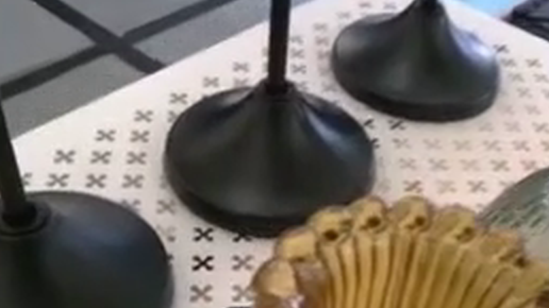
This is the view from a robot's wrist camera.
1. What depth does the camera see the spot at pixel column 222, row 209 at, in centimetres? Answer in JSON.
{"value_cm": 21.8}
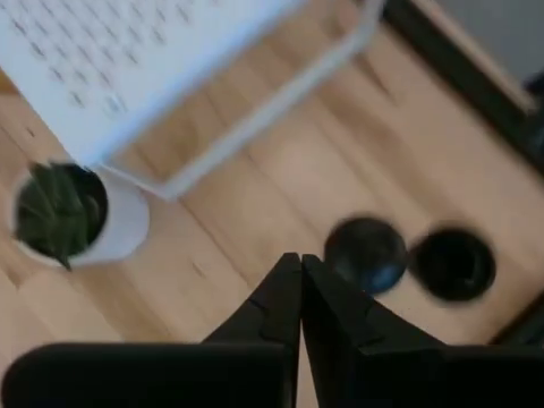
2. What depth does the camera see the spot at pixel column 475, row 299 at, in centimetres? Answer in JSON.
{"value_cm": 30.4}
